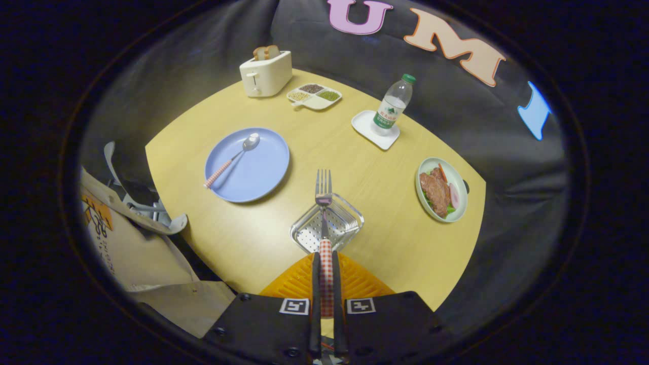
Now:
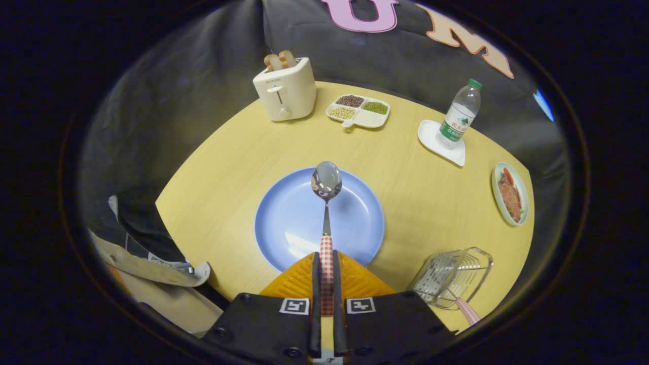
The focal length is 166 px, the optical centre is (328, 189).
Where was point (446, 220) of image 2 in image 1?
[347, 185]
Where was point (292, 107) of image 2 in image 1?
[262, 88]
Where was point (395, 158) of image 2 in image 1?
[321, 133]
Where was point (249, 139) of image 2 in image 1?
[227, 108]
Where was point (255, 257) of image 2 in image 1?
[202, 185]
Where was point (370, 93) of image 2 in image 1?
[334, 84]
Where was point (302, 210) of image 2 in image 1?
[240, 156]
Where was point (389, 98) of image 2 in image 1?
[347, 90]
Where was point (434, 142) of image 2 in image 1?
[367, 127]
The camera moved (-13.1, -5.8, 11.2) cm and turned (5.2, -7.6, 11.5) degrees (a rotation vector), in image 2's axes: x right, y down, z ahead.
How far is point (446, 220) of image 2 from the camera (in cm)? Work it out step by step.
Match in image 1: (347, 185)
Lens distortion: too large to triangulate
Estimated depth: about 25.3 cm
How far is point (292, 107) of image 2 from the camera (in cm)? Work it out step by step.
Match in image 1: (262, 88)
Lens distortion: too large to triangulate
Estimated depth: about 35.8 cm
